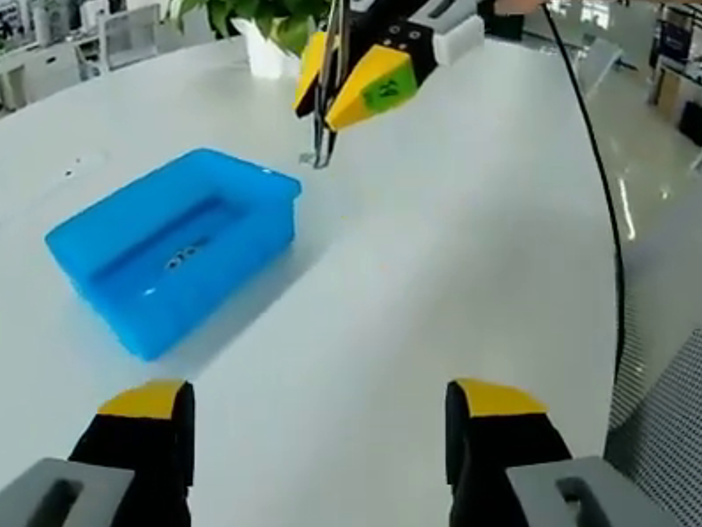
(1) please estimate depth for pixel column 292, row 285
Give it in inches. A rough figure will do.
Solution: around 10 in
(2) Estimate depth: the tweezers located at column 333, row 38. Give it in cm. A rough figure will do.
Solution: around 16 cm
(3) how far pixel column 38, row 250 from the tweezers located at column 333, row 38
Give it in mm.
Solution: around 322 mm
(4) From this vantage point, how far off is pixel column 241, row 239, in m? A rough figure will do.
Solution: around 0.24 m
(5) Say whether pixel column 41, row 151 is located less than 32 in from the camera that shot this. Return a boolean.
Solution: true
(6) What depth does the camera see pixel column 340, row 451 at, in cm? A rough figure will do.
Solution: around 18 cm
